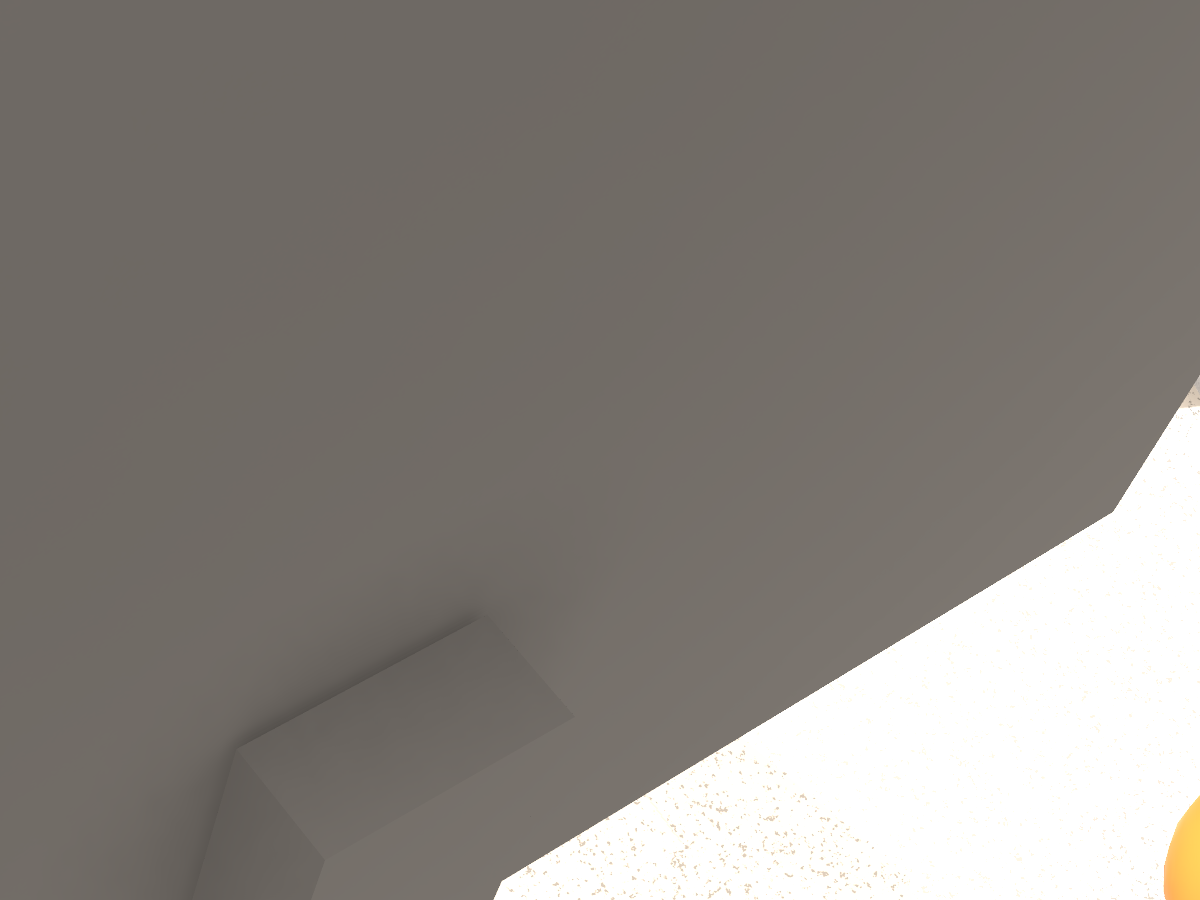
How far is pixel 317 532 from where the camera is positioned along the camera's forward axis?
1.498 ft

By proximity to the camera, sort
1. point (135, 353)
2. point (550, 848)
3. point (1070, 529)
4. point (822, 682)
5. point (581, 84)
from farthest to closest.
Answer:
1. point (1070, 529)
2. point (822, 682)
3. point (550, 848)
4. point (581, 84)
5. point (135, 353)

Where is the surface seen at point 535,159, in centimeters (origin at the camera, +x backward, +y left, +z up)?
(-41.4, 0.9, 4.1)

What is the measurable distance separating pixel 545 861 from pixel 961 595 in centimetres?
16.5

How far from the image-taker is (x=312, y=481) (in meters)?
0.44

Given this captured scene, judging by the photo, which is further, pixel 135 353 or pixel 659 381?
pixel 659 381

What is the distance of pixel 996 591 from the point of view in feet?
3.07

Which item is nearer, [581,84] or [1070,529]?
[581,84]

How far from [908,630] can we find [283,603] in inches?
11.20

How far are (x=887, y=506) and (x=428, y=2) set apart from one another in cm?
29.3

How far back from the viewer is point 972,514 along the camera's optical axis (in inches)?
26.99

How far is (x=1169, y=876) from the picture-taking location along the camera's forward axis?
0.84 meters

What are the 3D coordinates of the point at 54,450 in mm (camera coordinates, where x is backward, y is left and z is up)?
(-385, 71, 0)

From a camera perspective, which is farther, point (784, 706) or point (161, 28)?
point (784, 706)

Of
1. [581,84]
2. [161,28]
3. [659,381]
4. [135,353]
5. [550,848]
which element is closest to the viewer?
[161,28]

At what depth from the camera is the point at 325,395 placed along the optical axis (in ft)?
1.39

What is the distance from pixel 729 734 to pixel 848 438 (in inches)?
4.73

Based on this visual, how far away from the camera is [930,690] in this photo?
90.4 centimetres

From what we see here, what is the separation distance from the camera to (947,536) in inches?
26.98

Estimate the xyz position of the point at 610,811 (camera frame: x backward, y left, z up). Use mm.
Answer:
(-668, -2, -82)

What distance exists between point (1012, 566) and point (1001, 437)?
3.67 inches

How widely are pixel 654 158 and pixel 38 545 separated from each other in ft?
0.35

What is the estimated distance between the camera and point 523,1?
38.0 cm
